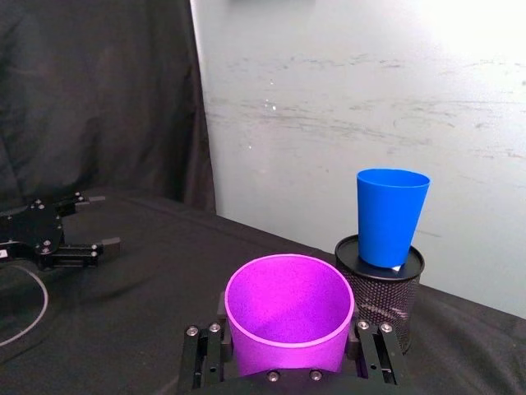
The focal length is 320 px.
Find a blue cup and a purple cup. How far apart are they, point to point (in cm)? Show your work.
Blue cup: pixel (391, 193), depth ≈ 26.7 cm
Purple cup: pixel (289, 304), depth ≈ 16.3 cm
Gap across the image ≈ 10.9 cm
Depth gap = 26.7 - 16.3 = 10.4 cm
Distance = √(gap across the image² + depth gap²) = √(10.9² + 10.4²) = 15.1 cm
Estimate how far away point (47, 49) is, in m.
0.677
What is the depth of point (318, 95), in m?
0.732
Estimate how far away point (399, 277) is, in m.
0.284
